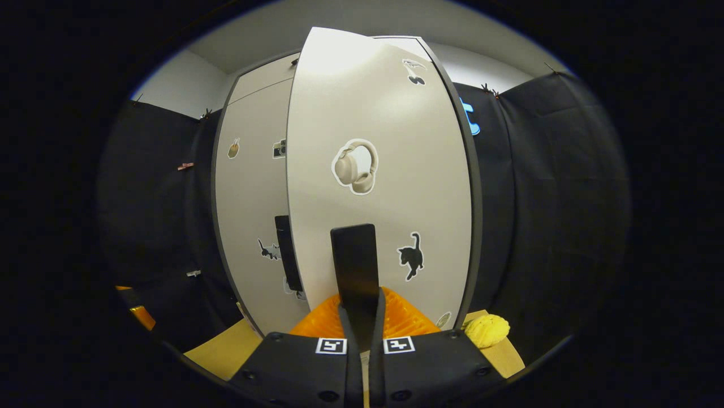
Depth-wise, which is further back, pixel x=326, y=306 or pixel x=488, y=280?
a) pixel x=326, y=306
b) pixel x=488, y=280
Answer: b) pixel x=488, y=280
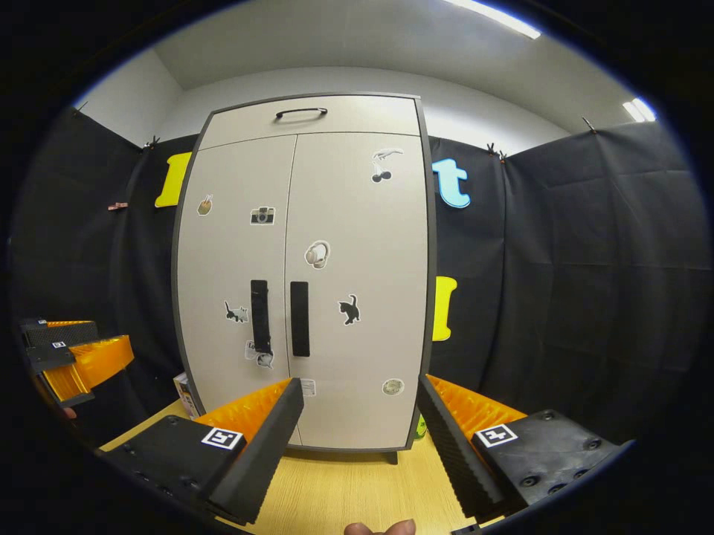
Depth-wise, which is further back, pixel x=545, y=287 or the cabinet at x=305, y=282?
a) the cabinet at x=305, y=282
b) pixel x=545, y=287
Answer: b) pixel x=545, y=287
